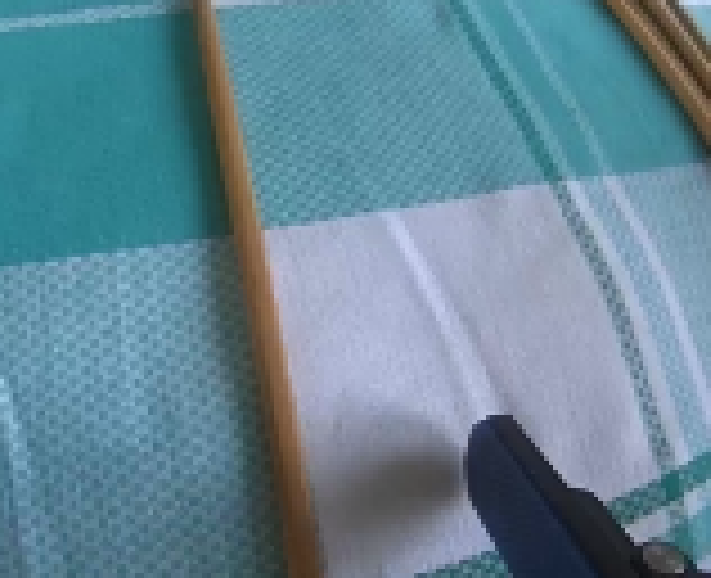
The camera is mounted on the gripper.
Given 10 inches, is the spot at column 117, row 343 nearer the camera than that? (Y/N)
Y
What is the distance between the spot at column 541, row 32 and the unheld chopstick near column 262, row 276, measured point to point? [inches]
Straight-line distance, the spot at column 541, row 32 to the unheld chopstick near column 262, row 276: 5.0 inches.
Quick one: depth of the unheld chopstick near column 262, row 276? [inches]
The distance between the lens and the unheld chopstick near column 262, row 276 is 5.0 inches.
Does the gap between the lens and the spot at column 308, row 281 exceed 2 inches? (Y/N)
Y
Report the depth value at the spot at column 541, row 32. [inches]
By my estimate, the spot at column 541, row 32 is 7.4 inches from the camera.
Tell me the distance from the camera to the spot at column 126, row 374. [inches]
From the viewpoint of this photo, the spot at column 126, row 374 is 4.5 inches away.
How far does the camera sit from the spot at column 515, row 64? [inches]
The scene depth at the spot at column 515, row 64 is 7.0 inches.
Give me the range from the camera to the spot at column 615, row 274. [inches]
In this image, the depth of the spot at column 615, row 274 is roughly 5.9 inches.
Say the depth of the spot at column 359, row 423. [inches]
Relative to the camera, the spot at column 359, row 423 sits at a depth of 4.8 inches.
